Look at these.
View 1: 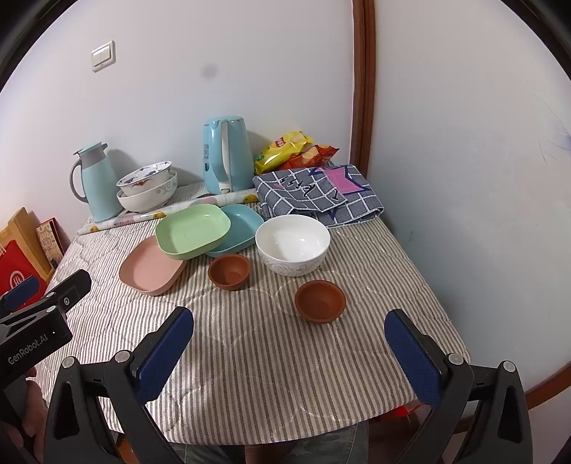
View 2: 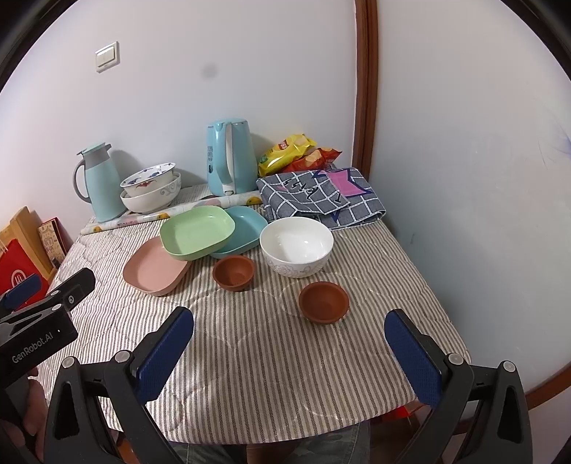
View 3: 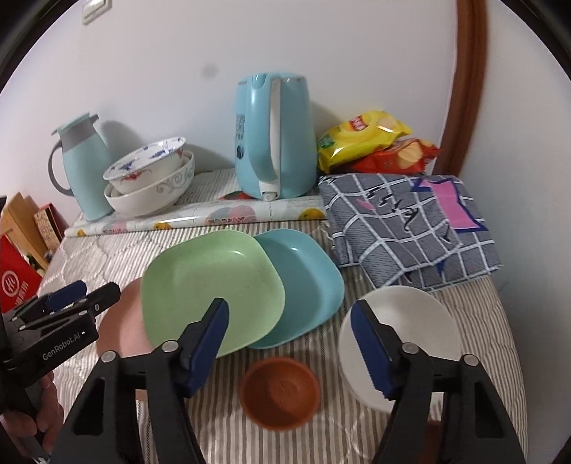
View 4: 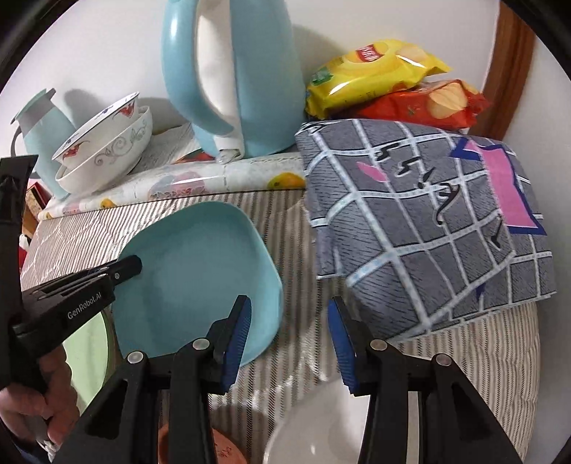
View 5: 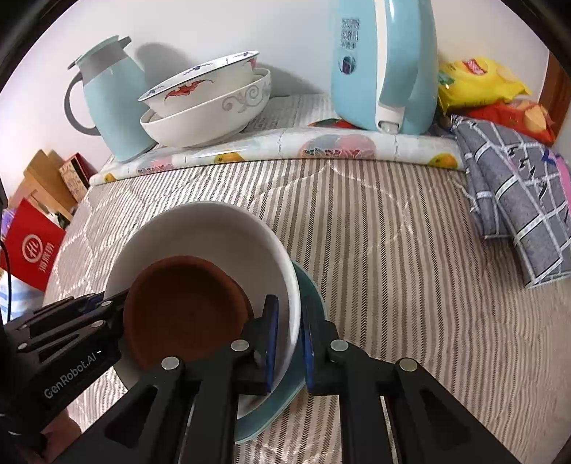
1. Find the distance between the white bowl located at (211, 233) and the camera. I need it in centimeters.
14 cm
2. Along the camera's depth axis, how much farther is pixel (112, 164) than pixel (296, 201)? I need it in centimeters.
12 cm
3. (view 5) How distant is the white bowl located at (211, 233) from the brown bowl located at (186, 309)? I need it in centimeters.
5 cm
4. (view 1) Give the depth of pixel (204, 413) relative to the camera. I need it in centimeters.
20 cm
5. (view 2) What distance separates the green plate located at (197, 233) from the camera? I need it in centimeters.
43 cm
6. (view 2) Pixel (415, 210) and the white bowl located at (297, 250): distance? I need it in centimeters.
36 cm
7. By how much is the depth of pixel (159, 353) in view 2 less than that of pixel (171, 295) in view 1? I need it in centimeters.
28 cm
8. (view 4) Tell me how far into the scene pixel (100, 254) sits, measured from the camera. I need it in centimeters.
21 cm
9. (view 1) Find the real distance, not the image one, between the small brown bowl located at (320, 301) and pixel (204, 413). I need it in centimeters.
23 cm
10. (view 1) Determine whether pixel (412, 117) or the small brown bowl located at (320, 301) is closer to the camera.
the small brown bowl located at (320, 301)
